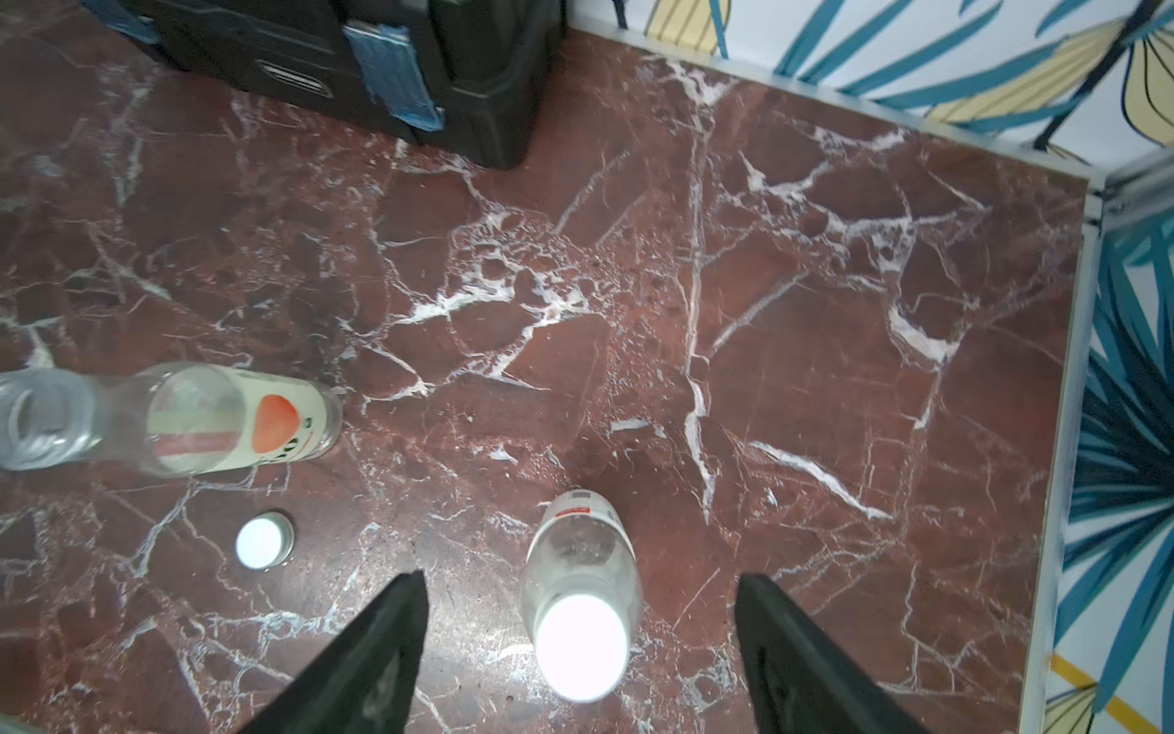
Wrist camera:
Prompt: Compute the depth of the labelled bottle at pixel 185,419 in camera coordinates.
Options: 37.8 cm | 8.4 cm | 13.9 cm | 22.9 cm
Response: 22.9 cm

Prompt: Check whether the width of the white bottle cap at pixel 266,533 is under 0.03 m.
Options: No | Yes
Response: No

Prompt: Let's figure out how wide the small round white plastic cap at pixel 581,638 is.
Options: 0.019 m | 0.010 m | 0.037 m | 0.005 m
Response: 0.037 m

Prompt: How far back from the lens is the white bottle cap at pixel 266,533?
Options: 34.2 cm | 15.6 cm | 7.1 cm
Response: 34.2 cm

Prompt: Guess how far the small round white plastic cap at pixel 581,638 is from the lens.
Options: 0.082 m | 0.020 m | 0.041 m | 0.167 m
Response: 0.167 m

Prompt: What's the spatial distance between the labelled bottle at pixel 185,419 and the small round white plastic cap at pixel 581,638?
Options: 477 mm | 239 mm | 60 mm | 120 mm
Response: 239 mm

